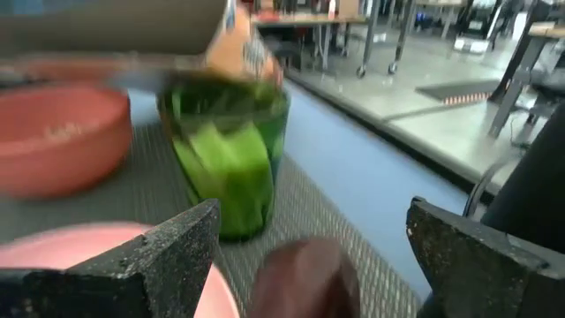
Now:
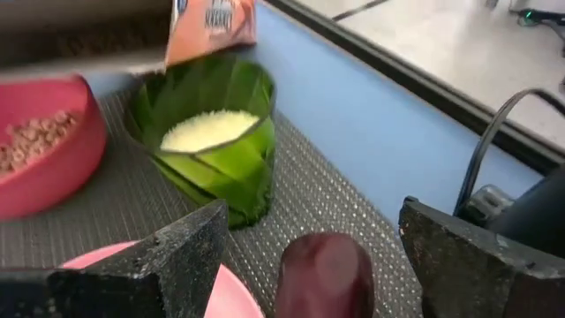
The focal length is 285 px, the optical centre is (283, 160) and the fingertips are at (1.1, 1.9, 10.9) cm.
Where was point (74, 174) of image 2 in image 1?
[88, 166]
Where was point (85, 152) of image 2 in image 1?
[104, 149]
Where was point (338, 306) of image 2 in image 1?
[313, 301]
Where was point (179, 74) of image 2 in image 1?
[210, 100]
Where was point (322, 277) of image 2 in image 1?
[299, 270]
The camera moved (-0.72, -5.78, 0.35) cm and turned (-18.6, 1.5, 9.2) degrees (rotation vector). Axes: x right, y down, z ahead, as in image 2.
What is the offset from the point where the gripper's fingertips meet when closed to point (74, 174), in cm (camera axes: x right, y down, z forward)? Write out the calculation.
Same point in image 1: (88, 166)
Lens distortion: small
Corrected for the turn = (88, 166) rotated by (18.6, -1.5, -9.2) degrees = (67, 105)
Shift in y = 105 - 174 = -69 px
Pixels from centre = 105 - 160 = -55 px
Depth = (focal length * move down - pixels from centre * move ahead) / shift = (285 * (-5.78) - (-55) * 0.35) / (-69) = (-1647.3 - (-19.25)) / (-69) = -1628.05 / (-69) = 23.6 cm
Right of the camera ≈ -17.5 cm
Down from the camera ≈ 1.2 cm
Offset = (right, down, depth) - fingertips = (-17.5, 1.2, 23.6) - (1.1, 1.9, 10.9) = (-18.6, -0.7, 12.7) cm
Between the fingers? no
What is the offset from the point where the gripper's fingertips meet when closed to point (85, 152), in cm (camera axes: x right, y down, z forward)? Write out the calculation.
Same point in image 1: (104, 149)
Lens distortion: small
Corrected for the turn = (104, 149) rotated by (18.6, -1.5, -9.2) degrees = (77, 84)
Shift in y = 84 - 152 = -68 px
Pixels from centre = 84 - 160 = -76 px
Depth = (focal length * move down - pixels from centre * move ahead) / shift = (285 * (-5.78) - (-76) * 0.35) / (-68) = (-1647.3 - (-26.6)) / (-68) = -1620.7 / (-68) = 23.8 cm
Right of the camera ≈ -16.8 cm
Down from the camera ≈ -0.7 cm
Offset = (right, down, depth) - fingertips = (-16.8, -0.7, 23.8) - (1.1, 1.9, 10.9) = (-17.9, -2.6, 12.9) cm
Between the fingers? no
